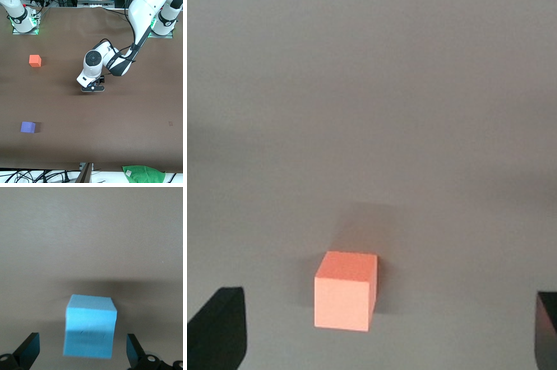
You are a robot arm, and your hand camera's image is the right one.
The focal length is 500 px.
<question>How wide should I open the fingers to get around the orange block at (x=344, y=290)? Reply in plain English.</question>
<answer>The true width of the orange block at (x=344, y=290) is 2.7 in.</answer>
